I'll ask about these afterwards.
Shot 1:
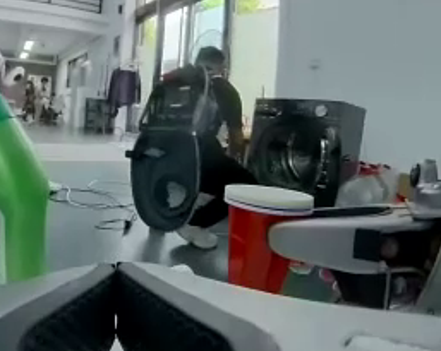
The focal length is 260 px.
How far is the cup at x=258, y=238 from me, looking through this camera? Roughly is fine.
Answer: roughly 0.2 metres
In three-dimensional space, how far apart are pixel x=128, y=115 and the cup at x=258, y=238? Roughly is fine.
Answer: roughly 5.4 metres
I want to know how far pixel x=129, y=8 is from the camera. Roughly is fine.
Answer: roughly 4.3 metres
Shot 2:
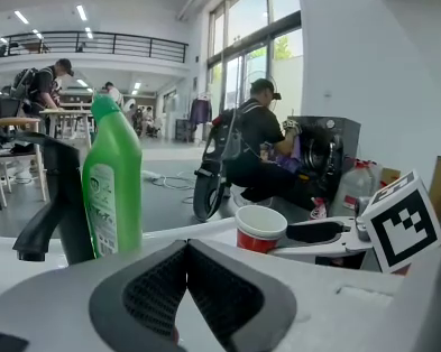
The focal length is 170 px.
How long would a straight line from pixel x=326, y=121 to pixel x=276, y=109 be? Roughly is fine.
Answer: roughly 1.9 metres
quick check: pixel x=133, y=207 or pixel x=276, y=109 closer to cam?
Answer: pixel x=133, y=207
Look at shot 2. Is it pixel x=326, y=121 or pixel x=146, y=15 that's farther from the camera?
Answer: pixel x=146, y=15
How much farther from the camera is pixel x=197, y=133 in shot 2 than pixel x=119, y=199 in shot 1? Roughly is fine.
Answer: 3.5 metres
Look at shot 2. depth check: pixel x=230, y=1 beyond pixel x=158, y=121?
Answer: no
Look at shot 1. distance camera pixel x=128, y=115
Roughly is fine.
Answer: roughly 5.1 metres
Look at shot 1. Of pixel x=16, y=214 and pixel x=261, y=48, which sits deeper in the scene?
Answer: pixel x=261, y=48
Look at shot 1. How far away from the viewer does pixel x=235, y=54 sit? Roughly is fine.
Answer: roughly 3.1 metres
